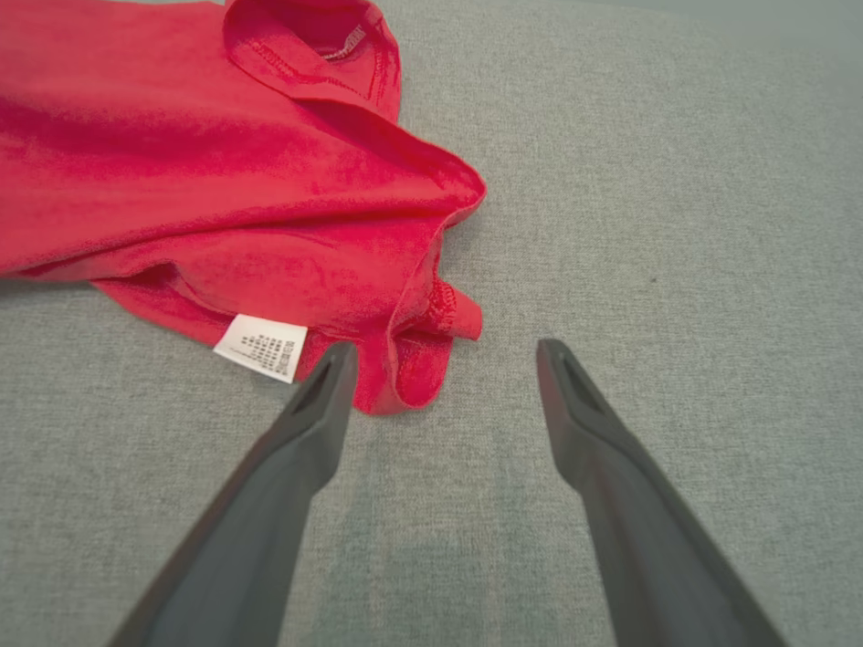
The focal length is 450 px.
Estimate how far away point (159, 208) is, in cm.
17.1
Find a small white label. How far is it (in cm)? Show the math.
Position in the image: (260, 344)
Edge pixels: (225, 334), (299, 355)
Apparent size = √((299 − 225)² + (355 − 334)²) = 77 px
Physical size ≈ 2.7 cm
Depth = focal length × physical size ÷ apparent size = 450 × 2.7 ÷ 77 = 15.8 cm
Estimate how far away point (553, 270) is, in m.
0.208
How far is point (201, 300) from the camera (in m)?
0.166
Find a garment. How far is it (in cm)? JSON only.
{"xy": [155, 151], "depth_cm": 18.5}
